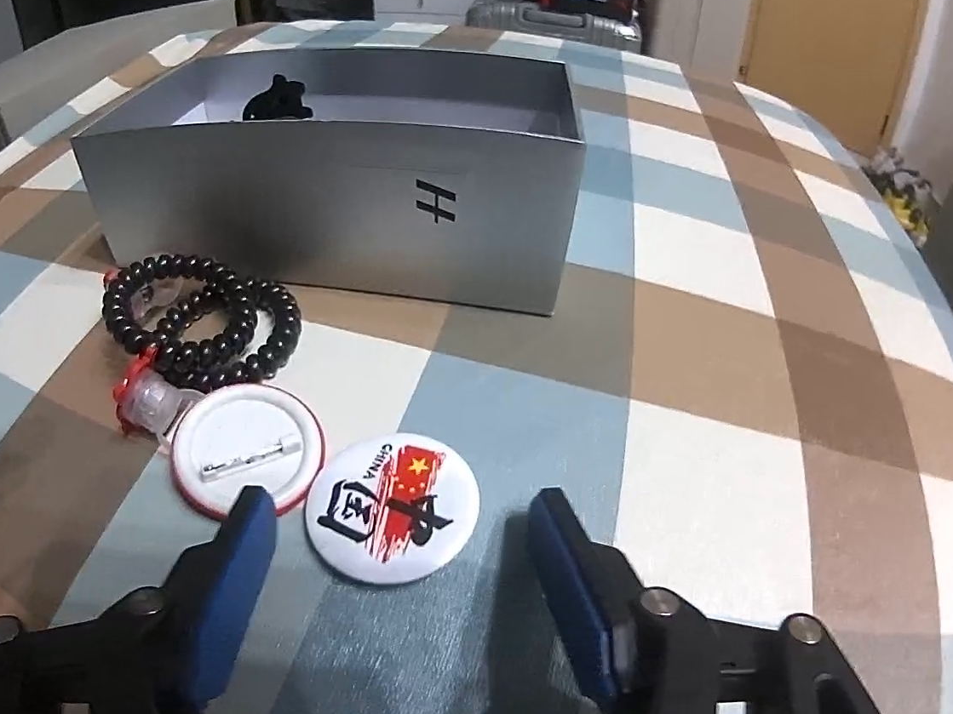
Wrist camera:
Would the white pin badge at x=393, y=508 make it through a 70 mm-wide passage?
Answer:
yes
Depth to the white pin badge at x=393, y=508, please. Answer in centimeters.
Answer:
approx. 12 cm
